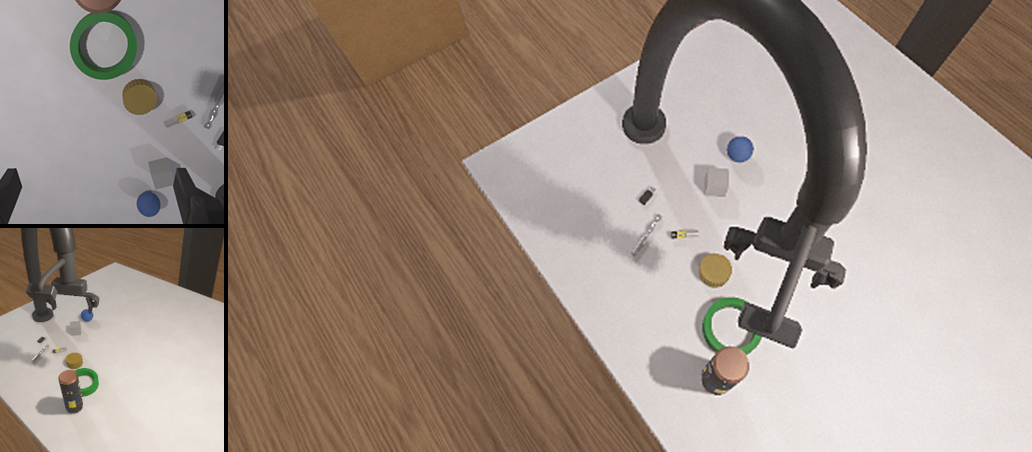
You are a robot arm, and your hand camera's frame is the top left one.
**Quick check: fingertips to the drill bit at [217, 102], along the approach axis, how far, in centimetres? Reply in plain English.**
Depth-wise, along the approach, the drill bit at [217, 102] lies in front of the fingers by 26.3 cm.

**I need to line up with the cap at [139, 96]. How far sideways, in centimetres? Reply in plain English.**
The left-right offset of the cap at [139, 96] with respect to the end effector is 5.6 cm to the right.

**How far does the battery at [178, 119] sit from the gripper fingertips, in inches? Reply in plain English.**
The battery at [178, 119] is located 12.6 in from the end effector's fingertips.

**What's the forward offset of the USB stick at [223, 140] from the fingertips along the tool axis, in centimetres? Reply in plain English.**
Depth-wise, along the approach, the USB stick at [223, 140] lies in front of the fingers by 25.9 cm.

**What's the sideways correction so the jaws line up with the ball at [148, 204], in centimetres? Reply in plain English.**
In the left-right direction, the ball at [148, 204] is displaced from the claw by 8.9 cm to the right.

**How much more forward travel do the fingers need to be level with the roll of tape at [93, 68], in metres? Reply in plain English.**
Projected onto the approach axis, the distance from the fingertips to the roll of tape at [93, 68] comes to 0.258 m.

